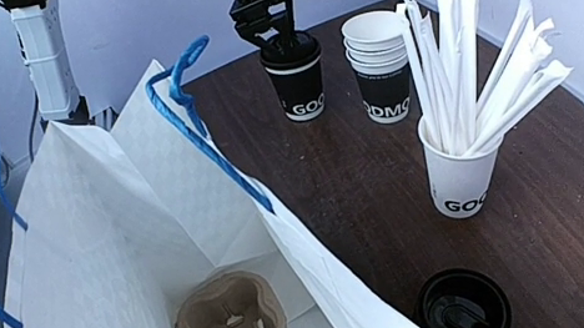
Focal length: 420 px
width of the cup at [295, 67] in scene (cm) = 7.3
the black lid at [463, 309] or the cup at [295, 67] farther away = cup
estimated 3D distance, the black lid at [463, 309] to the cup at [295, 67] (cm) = 38.5
